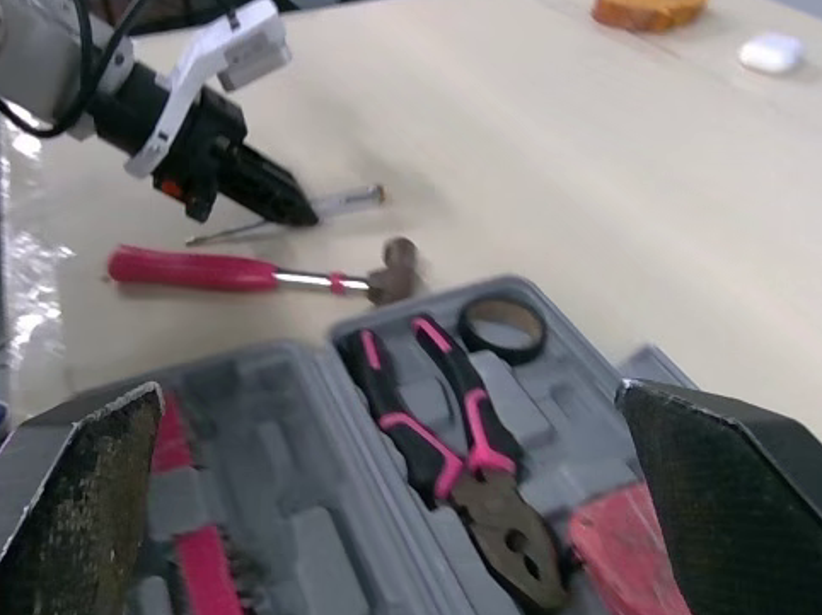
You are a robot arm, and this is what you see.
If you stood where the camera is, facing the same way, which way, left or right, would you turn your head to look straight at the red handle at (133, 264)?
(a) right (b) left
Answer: b
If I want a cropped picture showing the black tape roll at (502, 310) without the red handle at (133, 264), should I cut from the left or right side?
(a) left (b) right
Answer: a
